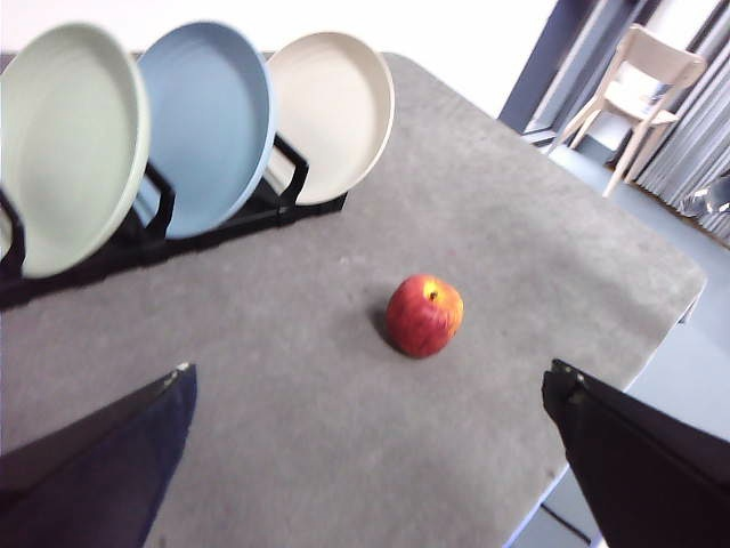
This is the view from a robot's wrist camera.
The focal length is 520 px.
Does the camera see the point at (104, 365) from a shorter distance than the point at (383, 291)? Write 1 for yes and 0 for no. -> 1
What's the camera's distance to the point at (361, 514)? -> 38 cm.
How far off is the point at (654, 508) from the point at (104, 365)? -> 40 cm.
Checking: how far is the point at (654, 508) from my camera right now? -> 9 cm.
